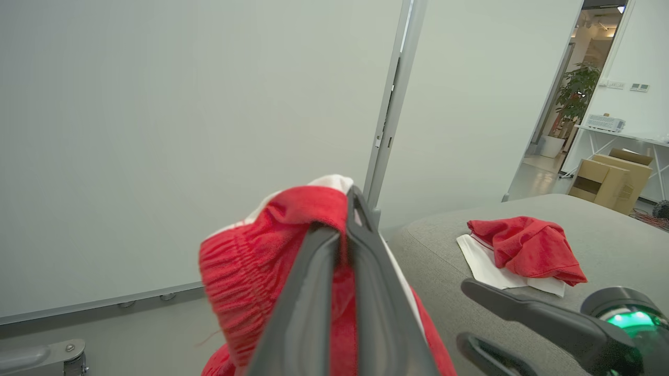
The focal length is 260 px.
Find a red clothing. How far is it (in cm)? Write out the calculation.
Location: (526, 239)
Edges: (522, 275), (534, 218)
Size in the image = √((534 − 522)² + (275 − 218)²) = 58 px
Real size ≈ 10.4 cm
Distance from the camera = focal length × real size ÷ size in the image = 260 × 10.4 ÷ 58 = 46.6 cm
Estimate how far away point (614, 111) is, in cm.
267.9
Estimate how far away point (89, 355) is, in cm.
51.0
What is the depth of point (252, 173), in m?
0.63
